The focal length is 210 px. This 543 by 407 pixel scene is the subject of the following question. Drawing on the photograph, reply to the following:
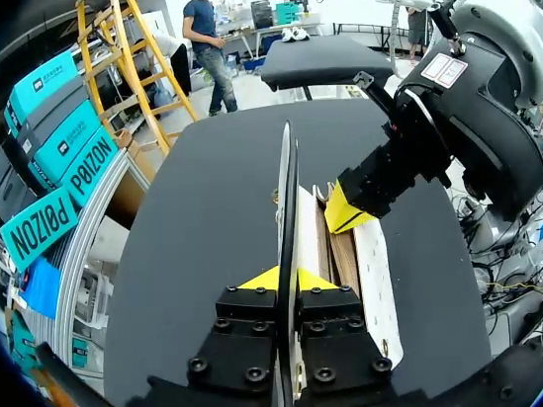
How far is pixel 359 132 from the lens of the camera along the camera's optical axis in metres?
0.475

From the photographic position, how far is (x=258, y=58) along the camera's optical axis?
3182mm

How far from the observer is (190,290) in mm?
317

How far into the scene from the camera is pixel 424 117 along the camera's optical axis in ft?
0.287

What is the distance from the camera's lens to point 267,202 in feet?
1.311

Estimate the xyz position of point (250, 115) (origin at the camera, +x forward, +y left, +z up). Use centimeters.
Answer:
(63.6, 7.1, 28.6)

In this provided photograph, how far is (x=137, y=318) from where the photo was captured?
0.960ft

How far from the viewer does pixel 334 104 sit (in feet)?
1.923

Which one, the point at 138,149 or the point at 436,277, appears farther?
the point at 138,149

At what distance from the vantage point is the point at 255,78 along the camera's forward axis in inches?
121.20

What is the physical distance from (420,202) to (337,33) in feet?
15.010

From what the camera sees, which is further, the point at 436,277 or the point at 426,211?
the point at 426,211

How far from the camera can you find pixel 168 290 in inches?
12.66

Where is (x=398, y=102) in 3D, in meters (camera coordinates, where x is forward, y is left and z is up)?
(0.092, -0.071, 0.057)

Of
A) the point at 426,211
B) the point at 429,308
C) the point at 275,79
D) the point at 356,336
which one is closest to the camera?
the point at 356,336

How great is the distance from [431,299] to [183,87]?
4015 millimetres

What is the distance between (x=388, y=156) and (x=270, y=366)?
0.141 meters

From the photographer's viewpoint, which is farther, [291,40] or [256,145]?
[291,40]

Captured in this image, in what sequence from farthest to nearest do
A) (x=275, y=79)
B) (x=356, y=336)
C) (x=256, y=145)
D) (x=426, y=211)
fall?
(x=275, y=79) → (x=256, y=145) → (x=426, y=211) → (x=356, y=336)

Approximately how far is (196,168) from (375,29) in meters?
4.875

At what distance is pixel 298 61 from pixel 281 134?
28.62 inches

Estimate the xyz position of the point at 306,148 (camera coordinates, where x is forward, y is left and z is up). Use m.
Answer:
(0.474, -0.080, 0.128)

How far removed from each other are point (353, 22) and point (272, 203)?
465.9 centimetres
